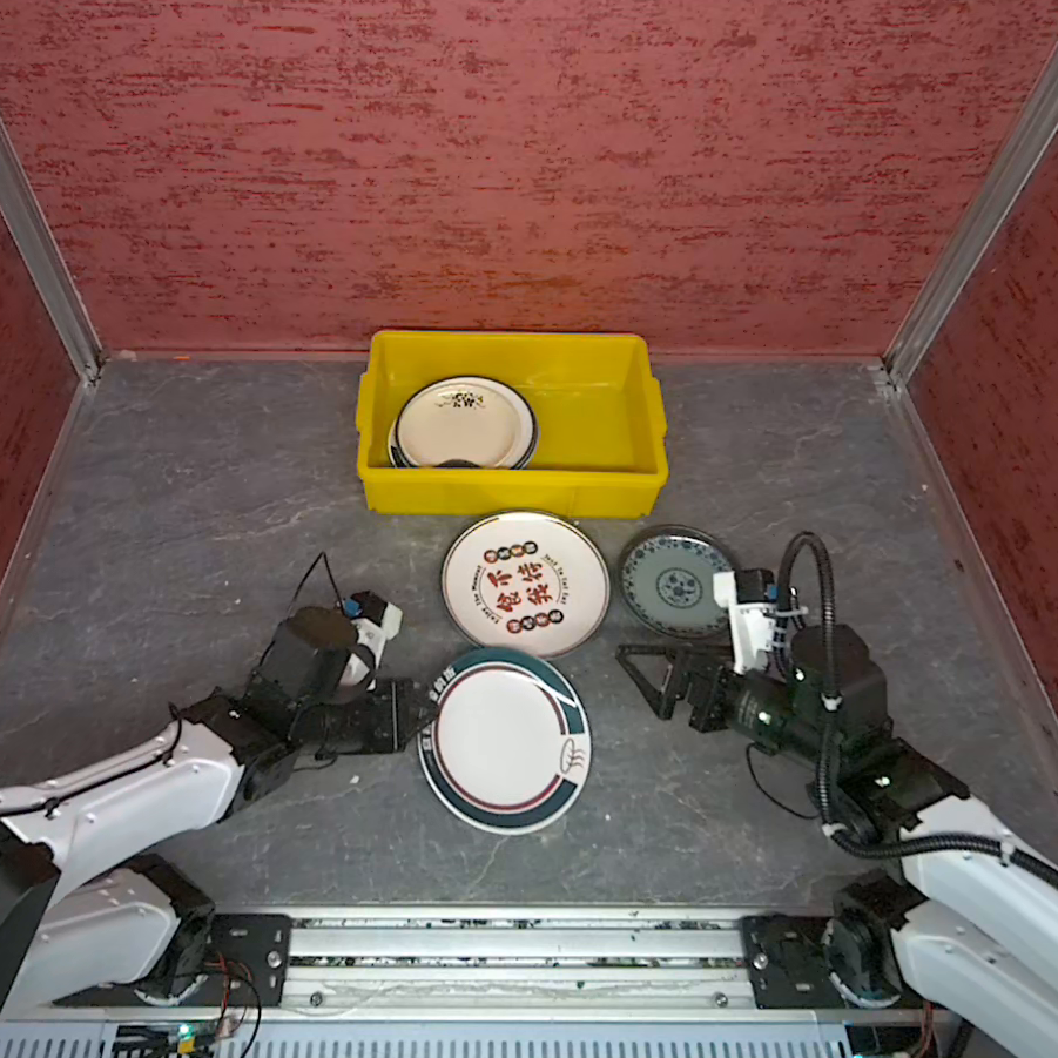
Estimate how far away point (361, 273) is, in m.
1.17
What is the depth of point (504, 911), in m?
0.79
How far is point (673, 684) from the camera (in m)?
0.73
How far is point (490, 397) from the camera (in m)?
1.13
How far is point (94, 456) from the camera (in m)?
1.13
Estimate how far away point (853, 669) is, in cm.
64.3
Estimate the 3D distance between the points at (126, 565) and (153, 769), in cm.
51.4
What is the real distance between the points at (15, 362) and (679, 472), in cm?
87.1
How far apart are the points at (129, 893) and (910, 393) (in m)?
1.21
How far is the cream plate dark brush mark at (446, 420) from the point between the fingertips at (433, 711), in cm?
39.2
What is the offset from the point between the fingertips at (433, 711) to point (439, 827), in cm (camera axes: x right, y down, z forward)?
0.7, 10.5, -2.7
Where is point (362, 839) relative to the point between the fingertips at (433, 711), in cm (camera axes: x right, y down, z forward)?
-6.9, 11.4, -3.1
